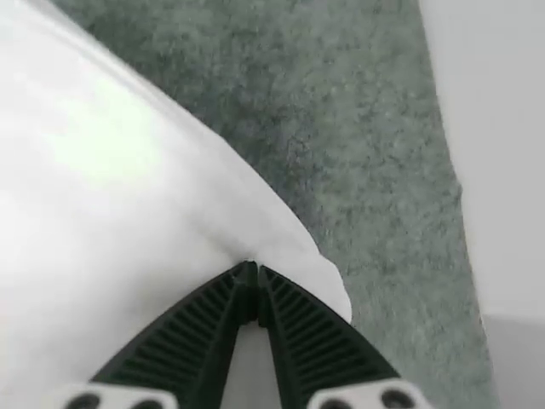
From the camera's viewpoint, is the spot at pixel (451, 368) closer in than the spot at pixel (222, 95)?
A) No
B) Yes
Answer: A
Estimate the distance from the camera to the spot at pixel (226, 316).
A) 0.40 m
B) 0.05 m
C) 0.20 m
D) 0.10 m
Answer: D
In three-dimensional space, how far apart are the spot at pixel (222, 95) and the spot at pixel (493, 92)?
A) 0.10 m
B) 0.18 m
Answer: B
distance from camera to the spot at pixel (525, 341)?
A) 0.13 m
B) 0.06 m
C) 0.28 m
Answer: C
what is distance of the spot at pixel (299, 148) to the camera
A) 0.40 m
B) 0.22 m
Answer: B
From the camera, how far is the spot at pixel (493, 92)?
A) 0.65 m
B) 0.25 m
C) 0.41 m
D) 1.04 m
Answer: B
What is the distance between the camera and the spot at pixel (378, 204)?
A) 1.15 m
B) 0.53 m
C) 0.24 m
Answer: C
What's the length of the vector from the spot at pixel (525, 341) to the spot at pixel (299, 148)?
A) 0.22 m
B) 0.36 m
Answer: A
